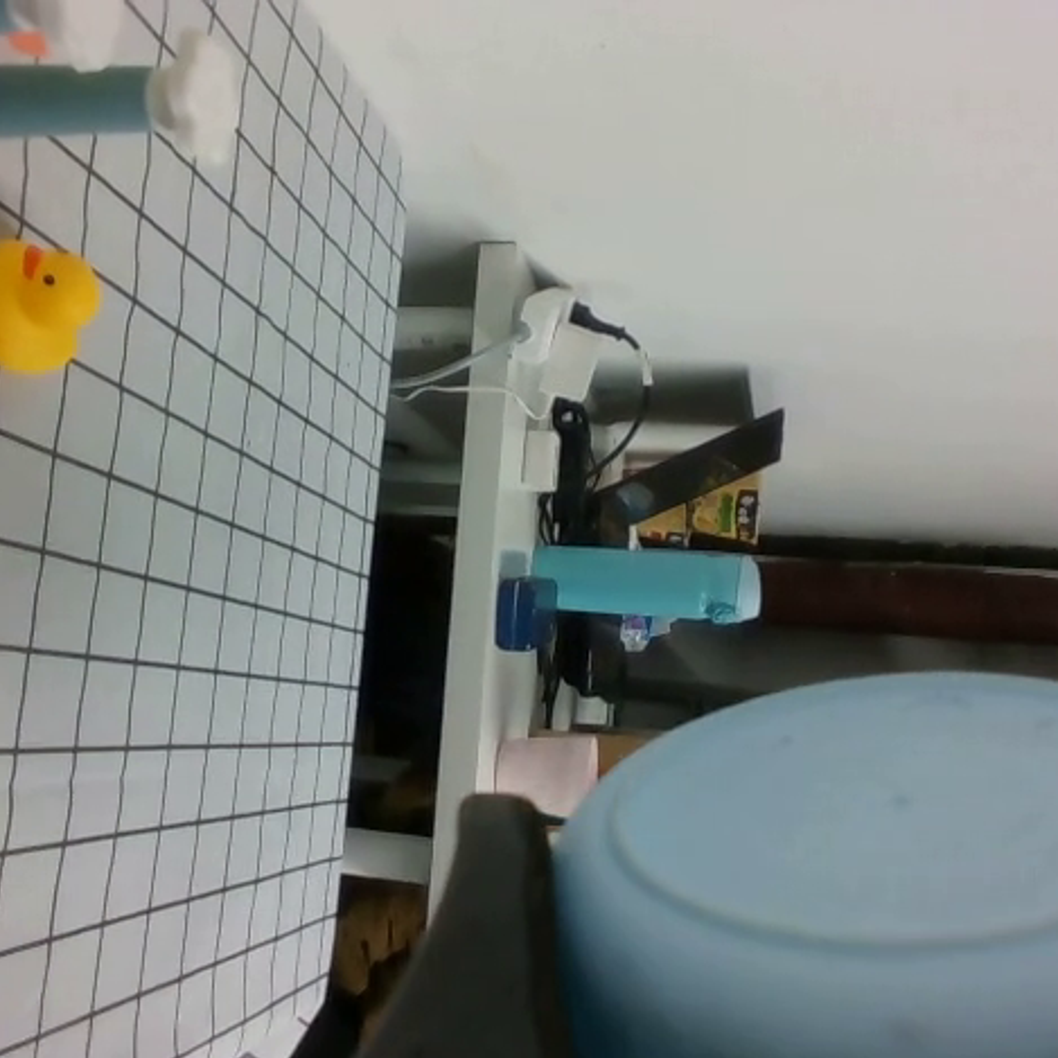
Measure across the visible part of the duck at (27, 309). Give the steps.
True size ≈ 4.3 cm
Opposite edges: (13, 368), (42, 250)
Size in the image = √((42 - 13)² + (368 - 250)²) = 122 px
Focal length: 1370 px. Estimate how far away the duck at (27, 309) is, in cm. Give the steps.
Distance = focal length × true size / size in the image = 1370 × 4.3 / 122 = 48.3 cm
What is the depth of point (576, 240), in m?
1.142
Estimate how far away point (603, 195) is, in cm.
104.3
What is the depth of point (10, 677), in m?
0.504
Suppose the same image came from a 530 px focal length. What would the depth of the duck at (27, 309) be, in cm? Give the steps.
Distance = focal length × true size / size in the image = 530 × 4.3 / 122 = 18.7 cm
